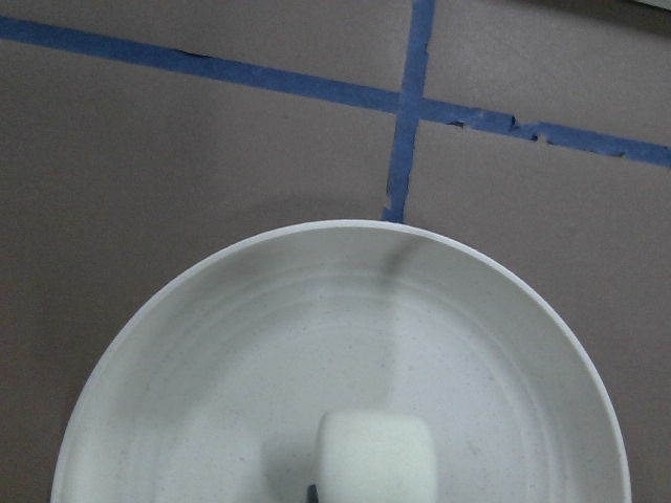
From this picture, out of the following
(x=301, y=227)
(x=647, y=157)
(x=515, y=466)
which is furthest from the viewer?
(x=647, y=157)

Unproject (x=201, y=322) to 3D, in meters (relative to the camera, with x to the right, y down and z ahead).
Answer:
(-0.050, 0.025, 0.182)

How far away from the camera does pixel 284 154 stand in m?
0.206

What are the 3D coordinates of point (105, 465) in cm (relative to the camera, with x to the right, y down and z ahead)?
(-8.1, 7.4, 17.0)

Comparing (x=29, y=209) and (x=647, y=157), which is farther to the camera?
(x=647, y=157)

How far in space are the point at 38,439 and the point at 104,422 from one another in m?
0.038

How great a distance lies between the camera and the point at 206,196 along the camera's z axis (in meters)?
0.201

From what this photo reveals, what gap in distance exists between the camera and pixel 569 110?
22.0cm

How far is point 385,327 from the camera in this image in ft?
0.649

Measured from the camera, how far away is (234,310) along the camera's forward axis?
186 mm

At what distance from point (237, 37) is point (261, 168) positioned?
0.193ft

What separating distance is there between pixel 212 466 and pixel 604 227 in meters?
0.192

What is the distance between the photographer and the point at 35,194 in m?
0.195

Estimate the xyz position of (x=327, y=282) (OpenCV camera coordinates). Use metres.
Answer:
(-0.003, 0.011, 0.193)

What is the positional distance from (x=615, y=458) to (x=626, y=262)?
84 mm

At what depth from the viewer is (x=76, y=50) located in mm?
202

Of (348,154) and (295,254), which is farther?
(348,154)

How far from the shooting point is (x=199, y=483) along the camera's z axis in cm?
18.4

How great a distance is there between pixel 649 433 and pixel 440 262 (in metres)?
0.121

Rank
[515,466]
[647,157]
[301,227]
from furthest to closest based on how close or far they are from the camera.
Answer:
1. [647,157]
2. [515,466]
3. [301,227]

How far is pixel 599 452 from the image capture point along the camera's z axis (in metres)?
0.185

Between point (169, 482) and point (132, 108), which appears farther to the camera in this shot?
point (132, 108)

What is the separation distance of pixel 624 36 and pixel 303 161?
0.163 m
